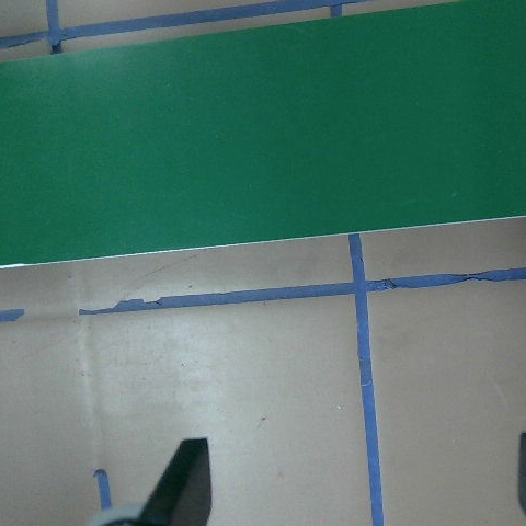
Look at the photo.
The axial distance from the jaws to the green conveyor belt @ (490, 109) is 21 cm.
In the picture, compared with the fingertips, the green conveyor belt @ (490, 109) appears higher.
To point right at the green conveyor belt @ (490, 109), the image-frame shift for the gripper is up.
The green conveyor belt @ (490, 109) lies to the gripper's right.
